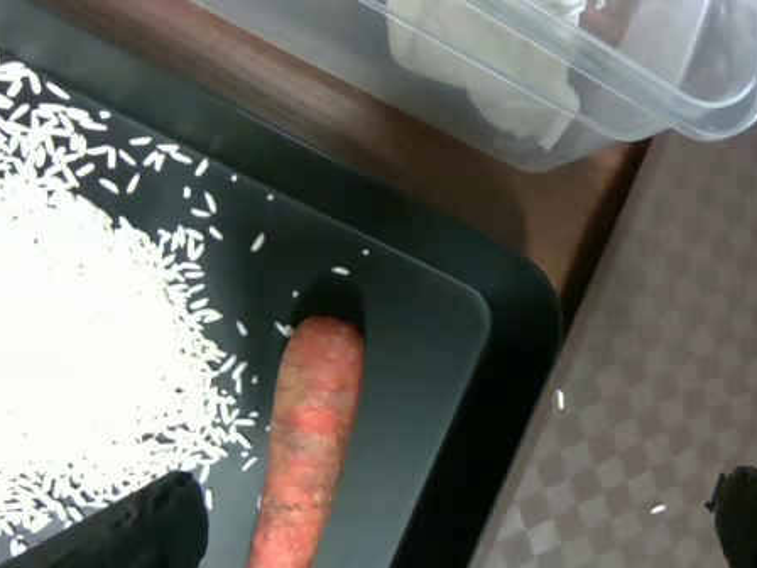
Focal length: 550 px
side-to-side offset of the shallow black rectangular tray at pixel <418, 322> from fingertips
Answer in millimetres. Return JSON. Positive means left.

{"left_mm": 14}

Estimate the distance from the camera to the shallow black rectangular tray at pixel <418, 322>. Answer in millimetres. Return JSON.

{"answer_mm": 209}

